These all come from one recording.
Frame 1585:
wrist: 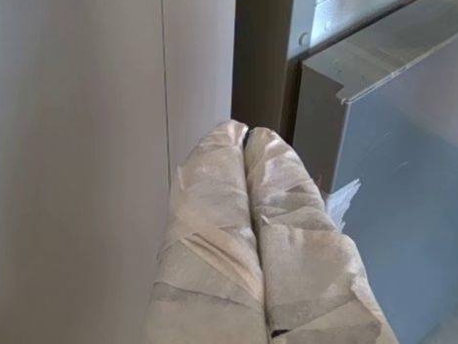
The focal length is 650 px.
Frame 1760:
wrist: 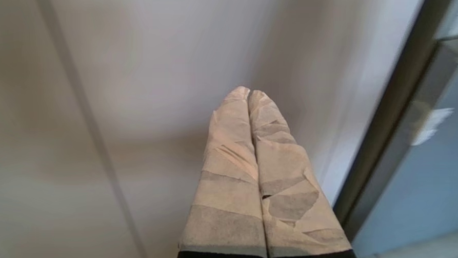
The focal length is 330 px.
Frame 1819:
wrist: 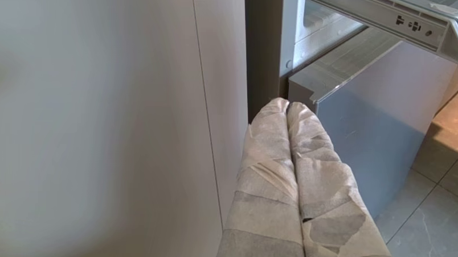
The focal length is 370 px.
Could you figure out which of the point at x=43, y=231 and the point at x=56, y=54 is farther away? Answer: The point at x=43, y=231
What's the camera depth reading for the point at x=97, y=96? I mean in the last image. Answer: About 318 millimetres
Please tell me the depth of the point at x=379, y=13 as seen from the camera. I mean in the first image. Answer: About 562 millimetres
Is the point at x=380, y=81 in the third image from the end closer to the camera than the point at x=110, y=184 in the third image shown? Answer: No
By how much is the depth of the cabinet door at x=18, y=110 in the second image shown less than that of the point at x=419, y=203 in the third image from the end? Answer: 278 millimetres
